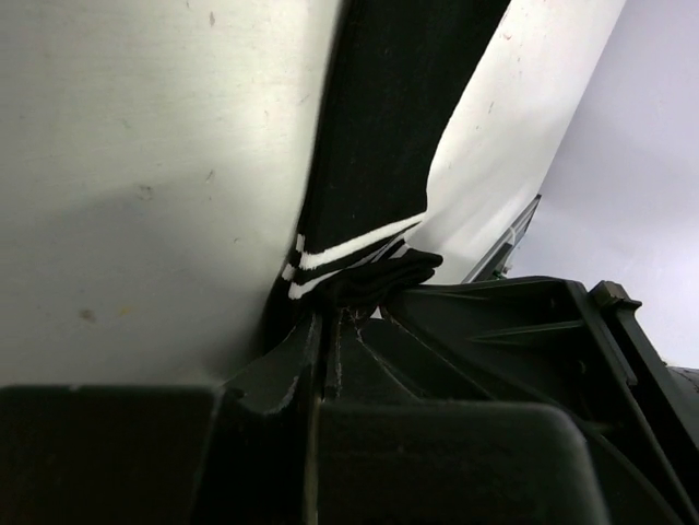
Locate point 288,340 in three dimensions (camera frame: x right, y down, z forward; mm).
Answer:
(-15, 19, 107)

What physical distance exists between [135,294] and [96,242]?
0.015 metres

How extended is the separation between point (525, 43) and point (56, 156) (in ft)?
0.808

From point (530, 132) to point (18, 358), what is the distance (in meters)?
0.390

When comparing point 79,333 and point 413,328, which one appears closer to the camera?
point 79,333

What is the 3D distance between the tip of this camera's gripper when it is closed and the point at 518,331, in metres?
0.073

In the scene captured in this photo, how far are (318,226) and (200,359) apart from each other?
4.8 centimetres

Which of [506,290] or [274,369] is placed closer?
[274,369]

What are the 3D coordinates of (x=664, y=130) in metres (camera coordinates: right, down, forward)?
(0.439, -0.186, 0.585)

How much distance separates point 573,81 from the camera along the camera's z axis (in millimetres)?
460

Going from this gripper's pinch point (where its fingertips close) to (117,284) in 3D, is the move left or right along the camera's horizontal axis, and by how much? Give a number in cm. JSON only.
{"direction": "left", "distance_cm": 3.6}

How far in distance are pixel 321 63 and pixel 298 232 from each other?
45 millimetres

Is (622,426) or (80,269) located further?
(622,426)

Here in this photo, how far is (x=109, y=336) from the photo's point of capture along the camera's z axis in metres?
0.081

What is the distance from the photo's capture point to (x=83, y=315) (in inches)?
2.92

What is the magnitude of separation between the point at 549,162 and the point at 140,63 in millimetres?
660

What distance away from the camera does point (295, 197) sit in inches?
4.45

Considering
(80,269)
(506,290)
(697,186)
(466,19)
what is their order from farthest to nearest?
1. (697,186)
2. (506,290)
3. (466,19)
4. (80,269)

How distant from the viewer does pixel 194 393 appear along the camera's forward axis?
3.3 cm

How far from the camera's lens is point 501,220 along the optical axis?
46.5 cm

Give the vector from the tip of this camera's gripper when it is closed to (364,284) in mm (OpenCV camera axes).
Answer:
(12, -10, 13)

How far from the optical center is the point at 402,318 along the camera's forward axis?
0.165 m

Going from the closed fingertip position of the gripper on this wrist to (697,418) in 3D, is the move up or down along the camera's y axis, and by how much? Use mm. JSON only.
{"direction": "down", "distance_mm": 34}

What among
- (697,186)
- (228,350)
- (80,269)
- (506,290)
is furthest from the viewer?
(697,186)

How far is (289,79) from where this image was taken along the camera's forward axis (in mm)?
91

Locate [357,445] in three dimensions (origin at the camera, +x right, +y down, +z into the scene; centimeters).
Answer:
(0.1, 1.3, 3.0)

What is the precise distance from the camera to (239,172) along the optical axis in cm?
9.1
